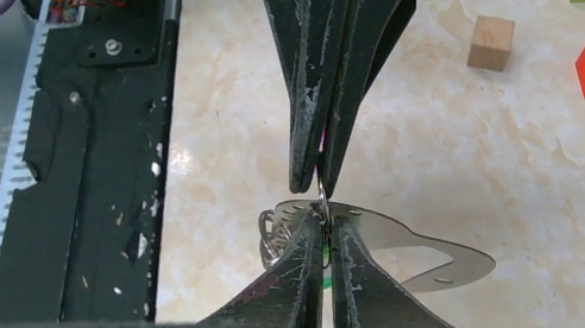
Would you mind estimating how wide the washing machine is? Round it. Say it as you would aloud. Washing machine not visible
With the gripper opened to 4.5 centimetres, will the tan cube fit between the fingers? (yes/no) Yes
